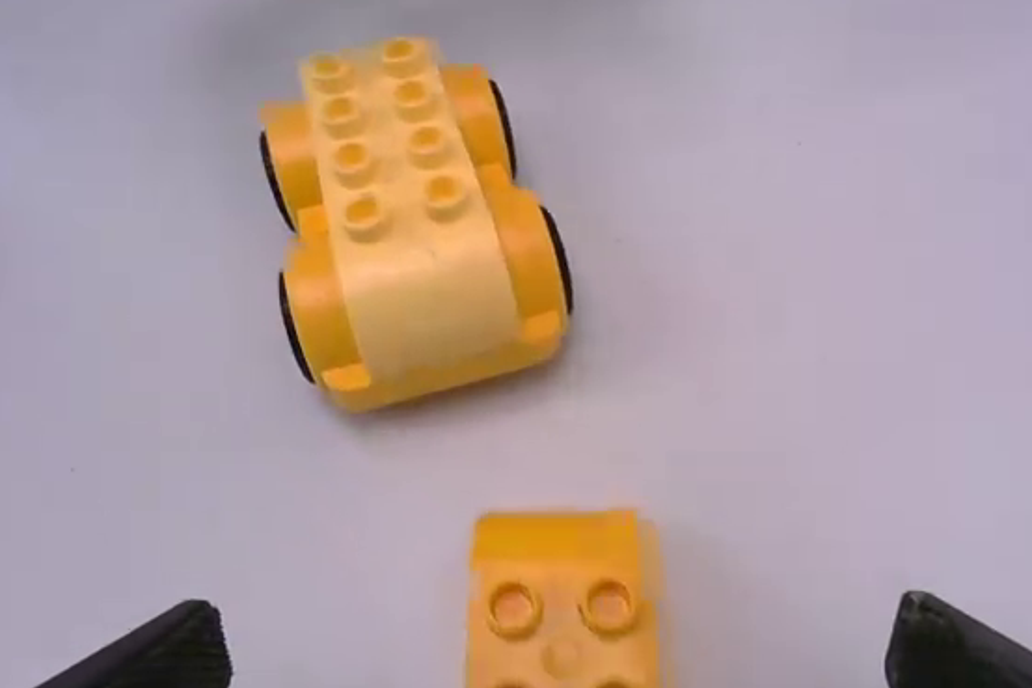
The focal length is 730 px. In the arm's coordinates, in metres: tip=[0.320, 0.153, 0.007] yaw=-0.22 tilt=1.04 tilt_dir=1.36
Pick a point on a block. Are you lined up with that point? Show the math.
Block: at (565, 662)
Spot straight below the gripper: (559, 674)
Gap right in the image ≈ 0.001 m
Gap up in the image ≈ 0.002 m
Image right, in the arm's axes = (cos(yaw), sin(yaw)) = (cos(-0.22), sin(-0.22)) = (0.976, -0.218)
Image up, in the arm's axes = (-sin(yaw), cos(yaw)) = (0.218, 0.976)
Move = gap right · image right + gap up · image up = 0.001 · (0.976, -0.218) + 0.002 · (0.218, 0.976) = (0.001, 0.002) m
Target = tip + move = (0.320, 0.153) + (0.001, 0.002) = (0.321, 0.155) m
Distance to move = √(0.001² + 0.002²) = 0.002 m
Lined up (within 0.02 m)? 0.002 < 0.02, so yes
